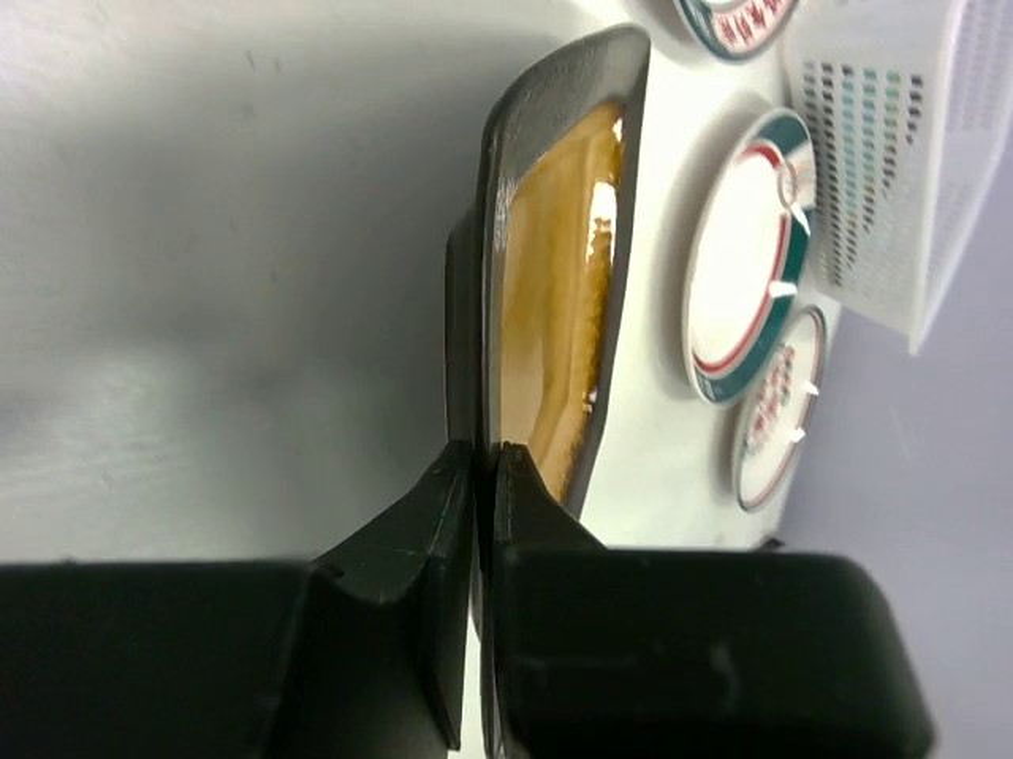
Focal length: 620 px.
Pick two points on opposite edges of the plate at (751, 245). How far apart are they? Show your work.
Real span: about 19.1 cm
Opposite edges: (711, 402), (784, 109)
Apparent span = sqrt((784 - 711)^2 + (402 - 109)^2) = 302 px
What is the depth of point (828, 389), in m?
0.764
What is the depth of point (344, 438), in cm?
22.0
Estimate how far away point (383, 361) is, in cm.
22.4
